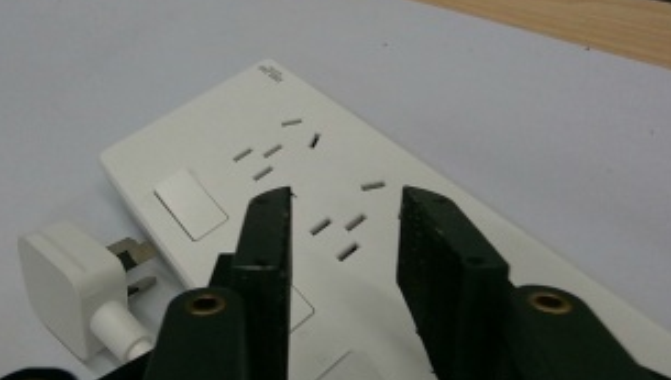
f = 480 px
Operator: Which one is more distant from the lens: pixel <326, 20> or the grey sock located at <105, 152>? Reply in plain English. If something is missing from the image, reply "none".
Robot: none
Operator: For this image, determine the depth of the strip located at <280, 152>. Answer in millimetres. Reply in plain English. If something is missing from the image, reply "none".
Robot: Around 172 mm.
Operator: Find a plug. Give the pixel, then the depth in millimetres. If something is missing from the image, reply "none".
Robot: <64, 284>, 133 mm
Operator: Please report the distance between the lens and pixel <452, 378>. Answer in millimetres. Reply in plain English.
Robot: Somewhere near 79 mm.
